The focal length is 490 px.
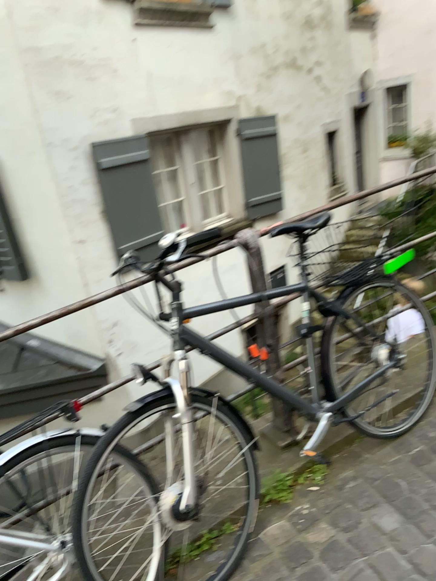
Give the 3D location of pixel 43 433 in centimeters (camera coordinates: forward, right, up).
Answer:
(151, -55, -45)

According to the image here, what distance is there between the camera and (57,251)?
4.44 metres

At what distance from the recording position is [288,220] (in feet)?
6.34

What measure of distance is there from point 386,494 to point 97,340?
3.32 m

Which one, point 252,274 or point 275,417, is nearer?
point 252,274

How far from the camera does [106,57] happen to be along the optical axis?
4309mm

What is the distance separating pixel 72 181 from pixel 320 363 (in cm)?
304

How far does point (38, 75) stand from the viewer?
384 centimetres

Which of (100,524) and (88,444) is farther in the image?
(100,524)

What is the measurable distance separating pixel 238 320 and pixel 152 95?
11.9 ft

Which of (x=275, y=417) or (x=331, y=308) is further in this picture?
(x=275, y=417)

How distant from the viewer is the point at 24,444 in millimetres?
1462

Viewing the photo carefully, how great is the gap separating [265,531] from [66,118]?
356 cm

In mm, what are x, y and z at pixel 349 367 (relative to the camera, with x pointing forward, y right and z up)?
(2191, 589, -355)

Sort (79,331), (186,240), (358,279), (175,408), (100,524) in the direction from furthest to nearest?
1. (79,331)
2. (358,279)
3. (100,524)
4. (175,408)
5. (186,240)

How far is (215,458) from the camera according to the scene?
2092 millimetres

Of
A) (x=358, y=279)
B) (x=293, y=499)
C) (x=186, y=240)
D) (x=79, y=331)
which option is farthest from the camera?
(x=79, y=331)

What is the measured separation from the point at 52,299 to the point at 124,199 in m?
1.20

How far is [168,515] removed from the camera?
1667 mm

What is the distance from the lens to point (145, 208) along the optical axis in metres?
4.77

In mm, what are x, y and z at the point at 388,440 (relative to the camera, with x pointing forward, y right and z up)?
(2094, 729, -652)

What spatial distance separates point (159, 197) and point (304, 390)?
3.31 meters

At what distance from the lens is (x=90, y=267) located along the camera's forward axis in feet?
14.6
